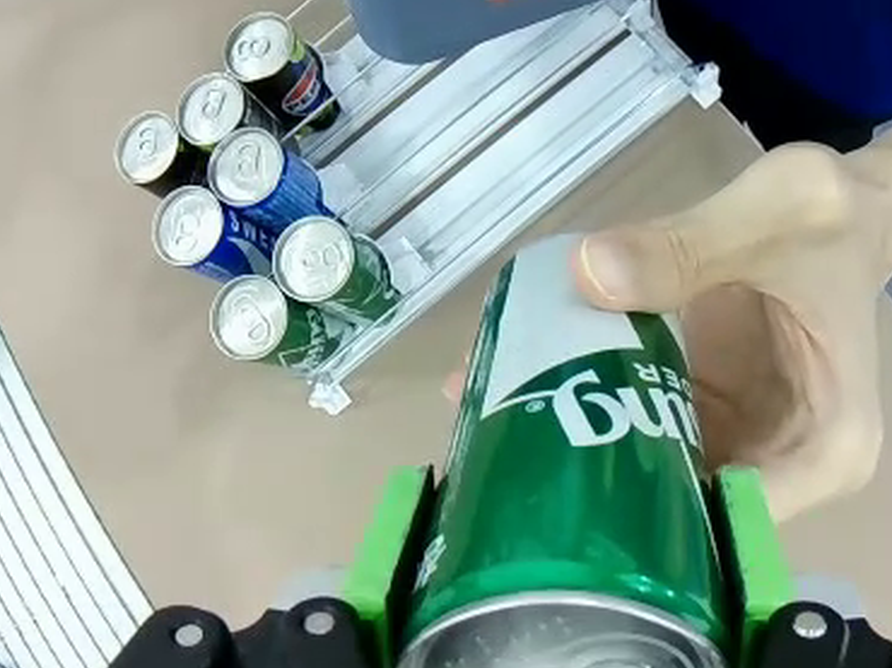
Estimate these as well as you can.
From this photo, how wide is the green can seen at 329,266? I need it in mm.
47 millimetres

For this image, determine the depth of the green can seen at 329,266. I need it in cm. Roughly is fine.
50 centimetres

